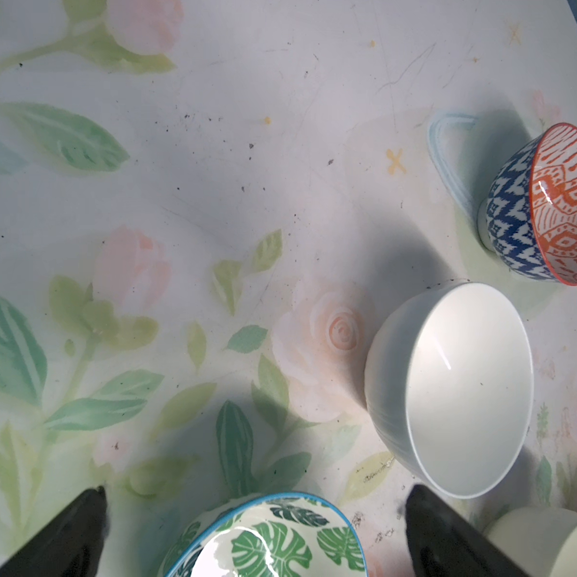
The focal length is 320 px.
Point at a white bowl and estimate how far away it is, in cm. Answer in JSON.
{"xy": [450, 356], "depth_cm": 24.6}
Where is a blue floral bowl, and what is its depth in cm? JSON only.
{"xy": [285, 533], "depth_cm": 19.4}
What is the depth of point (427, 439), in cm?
22.9
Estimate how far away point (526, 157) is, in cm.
24.1
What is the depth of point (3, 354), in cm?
15.2
